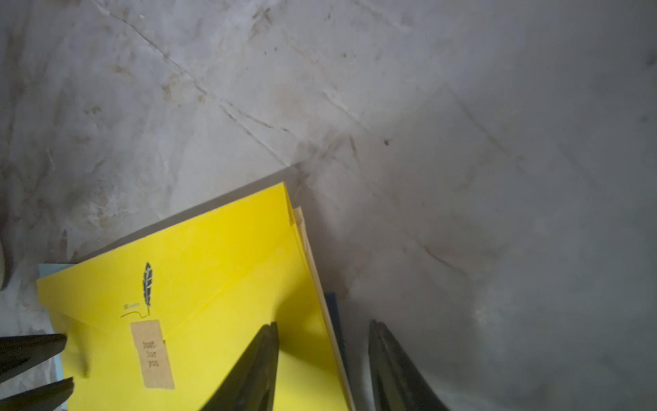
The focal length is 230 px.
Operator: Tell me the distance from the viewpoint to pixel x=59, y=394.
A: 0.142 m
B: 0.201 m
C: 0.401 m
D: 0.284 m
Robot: A
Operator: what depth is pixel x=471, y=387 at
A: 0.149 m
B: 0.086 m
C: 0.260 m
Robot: B
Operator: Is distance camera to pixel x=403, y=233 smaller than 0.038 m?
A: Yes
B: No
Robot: B
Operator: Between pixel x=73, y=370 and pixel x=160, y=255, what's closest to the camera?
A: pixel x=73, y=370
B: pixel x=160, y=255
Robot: B
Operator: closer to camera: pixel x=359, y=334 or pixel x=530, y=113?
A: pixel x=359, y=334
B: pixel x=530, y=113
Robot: B
